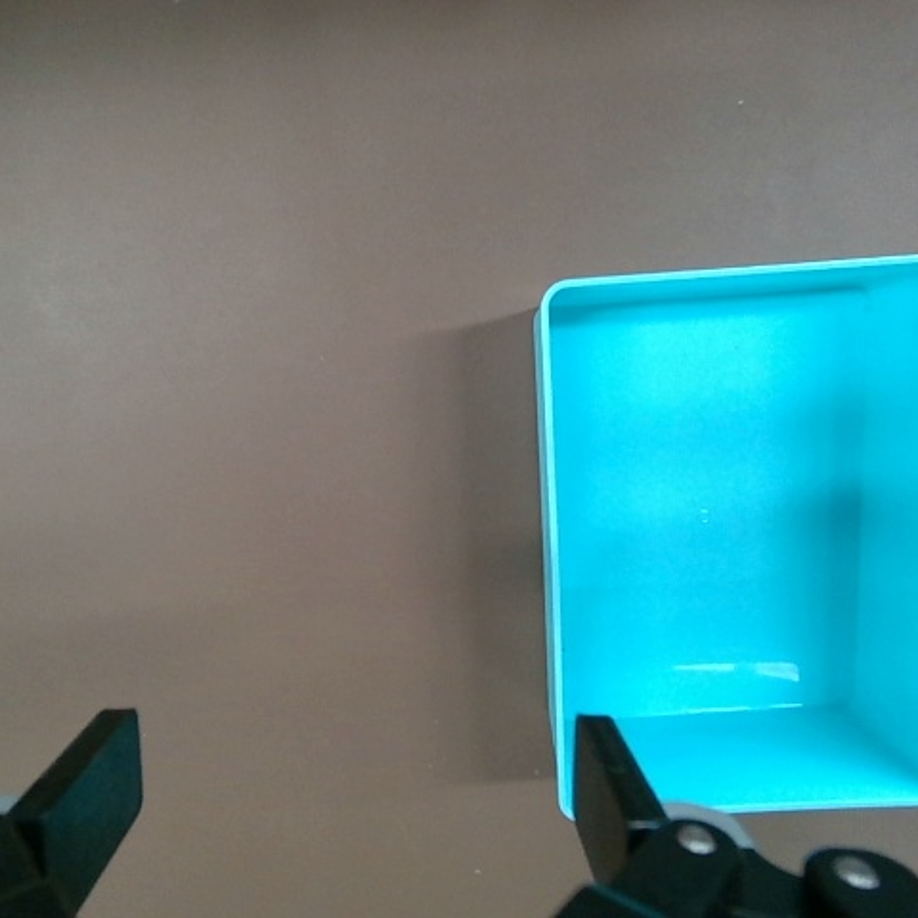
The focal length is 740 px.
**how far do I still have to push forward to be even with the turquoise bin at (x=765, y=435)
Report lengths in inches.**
about 13.4 in

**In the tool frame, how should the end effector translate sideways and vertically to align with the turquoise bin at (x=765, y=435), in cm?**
25.4 cm right; 3.9 cm up

